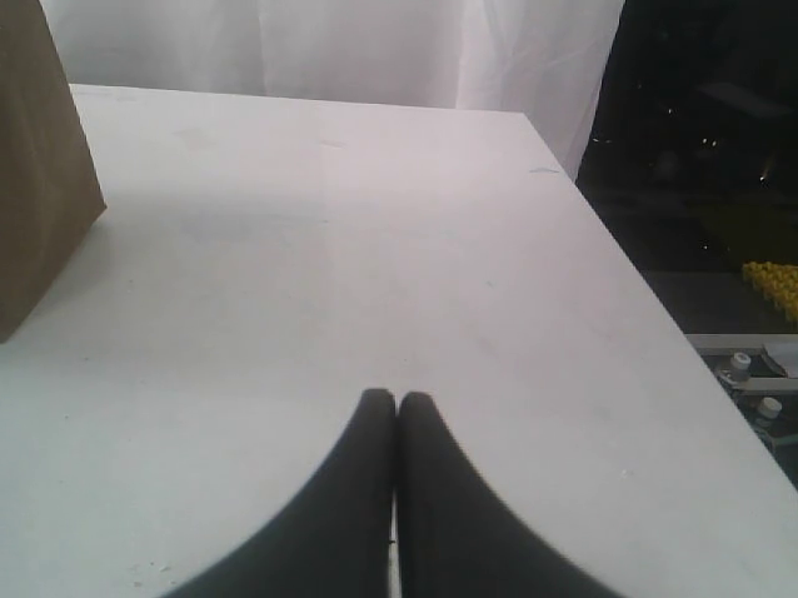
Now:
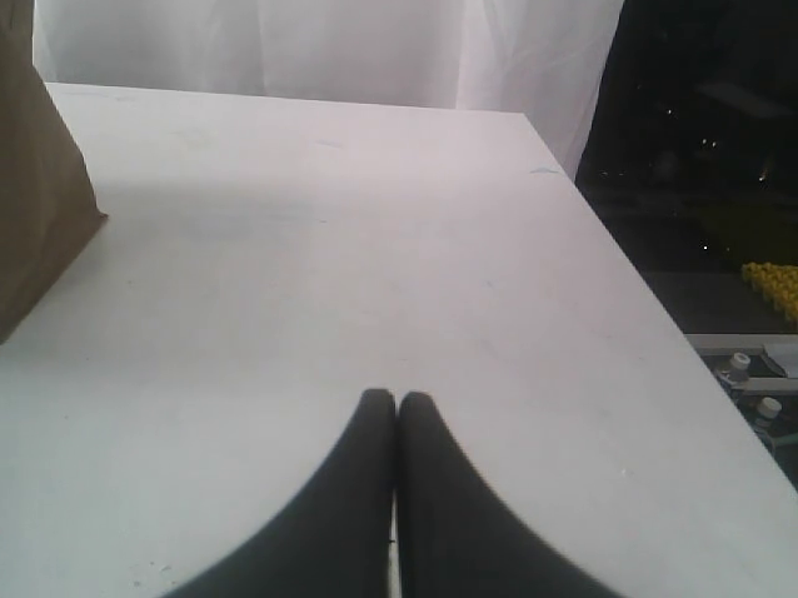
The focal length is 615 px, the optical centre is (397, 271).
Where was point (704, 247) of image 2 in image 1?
[705, 246]
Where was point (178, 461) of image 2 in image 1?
[180, 460]
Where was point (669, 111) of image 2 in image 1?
[670, 111]
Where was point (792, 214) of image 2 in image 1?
[792, 214]
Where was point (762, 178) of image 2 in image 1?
[763, 177]
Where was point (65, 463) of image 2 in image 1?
[67, 463]
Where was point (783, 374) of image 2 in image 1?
[784, 374]
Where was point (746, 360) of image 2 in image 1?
[746, 360]
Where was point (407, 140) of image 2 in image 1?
[407, 140]
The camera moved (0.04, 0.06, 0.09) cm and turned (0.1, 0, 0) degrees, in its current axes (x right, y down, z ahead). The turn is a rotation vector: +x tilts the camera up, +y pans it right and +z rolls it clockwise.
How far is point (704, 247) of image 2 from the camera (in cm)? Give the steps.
In image 1: (705, 246)
Lens distortion: small
Without the rotation = (705, 246) rotated by (-0.1, 0, 0) degrees = (705, 247)
Disparity in x = 705 - 704 = 1 px, too small to triangulate
Estimated depth ≈ 194.0 cm
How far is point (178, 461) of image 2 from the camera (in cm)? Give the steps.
In image 1: (180, 460)
Lens distortion: small
Without the rotation = (180, 460) rotated by (-0.1, 0, 0) degrees = (180, 461)
Disparity in x = 180 - 178 = 2 px, too small to triangulate
Estimated depth ≈ 29.9 cm
